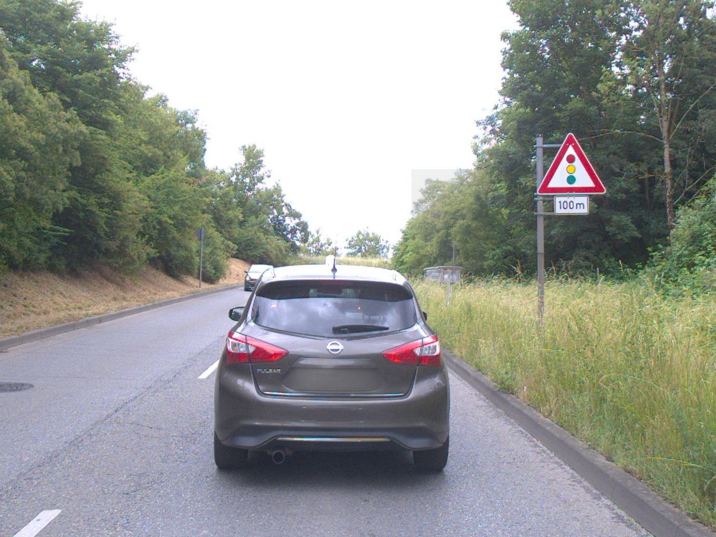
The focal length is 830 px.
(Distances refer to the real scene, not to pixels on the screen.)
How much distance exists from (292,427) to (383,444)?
63 centimetres

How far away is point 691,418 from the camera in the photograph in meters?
5.21

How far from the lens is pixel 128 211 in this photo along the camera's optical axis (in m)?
27.4

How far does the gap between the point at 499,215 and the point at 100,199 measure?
16078 mm

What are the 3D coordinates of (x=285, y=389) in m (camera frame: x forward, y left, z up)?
(5.77, 0.50, -0.80)

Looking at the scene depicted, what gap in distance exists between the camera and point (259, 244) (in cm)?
7223

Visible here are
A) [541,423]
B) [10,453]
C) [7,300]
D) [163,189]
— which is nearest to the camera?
[10,453]

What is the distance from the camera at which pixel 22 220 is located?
20599mm

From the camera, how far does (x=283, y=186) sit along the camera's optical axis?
256 feet

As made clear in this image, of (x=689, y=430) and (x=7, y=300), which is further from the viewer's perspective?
(x=7, y=300)

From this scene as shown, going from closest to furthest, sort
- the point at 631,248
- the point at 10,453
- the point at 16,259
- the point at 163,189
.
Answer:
the point at 10,453 < the point at 16,259 < the point at 631,248 < the point at 163,189

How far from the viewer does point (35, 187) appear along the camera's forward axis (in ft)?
53.0

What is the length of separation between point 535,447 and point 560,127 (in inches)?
1008

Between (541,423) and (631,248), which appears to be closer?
(541,423)

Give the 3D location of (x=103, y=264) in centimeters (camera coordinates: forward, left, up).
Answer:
(3213, 983, 14)

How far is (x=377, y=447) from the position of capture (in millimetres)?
5749

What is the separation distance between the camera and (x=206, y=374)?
38.1 feet

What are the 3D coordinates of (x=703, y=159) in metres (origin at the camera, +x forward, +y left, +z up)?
(30.29, -12.57, 3.77)

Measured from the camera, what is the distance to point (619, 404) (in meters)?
6.74

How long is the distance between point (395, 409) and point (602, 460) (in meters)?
1.64

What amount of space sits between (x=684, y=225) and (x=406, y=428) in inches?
710

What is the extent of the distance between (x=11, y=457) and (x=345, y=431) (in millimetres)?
2852

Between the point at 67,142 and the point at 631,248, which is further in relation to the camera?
the point at 631,248
